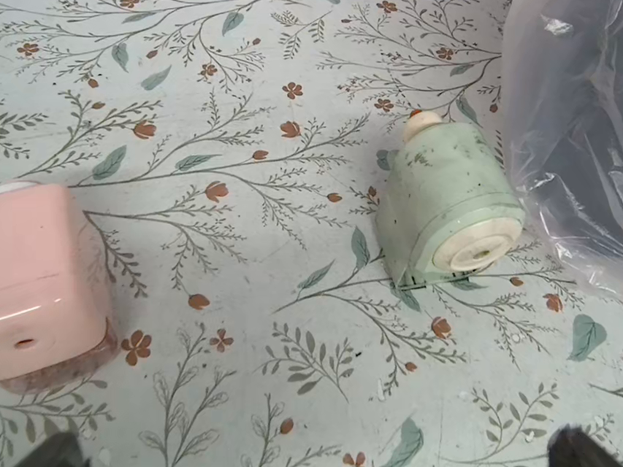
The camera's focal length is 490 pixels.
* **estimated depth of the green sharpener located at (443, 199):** 9.4 inches
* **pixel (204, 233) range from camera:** 12.3 inches
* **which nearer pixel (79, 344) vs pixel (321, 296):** pixel (79, 344)
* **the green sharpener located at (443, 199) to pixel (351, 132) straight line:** 5.5 inches
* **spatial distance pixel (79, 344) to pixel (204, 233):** 3.9 inches
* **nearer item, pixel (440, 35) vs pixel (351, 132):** pixel (351, 132)
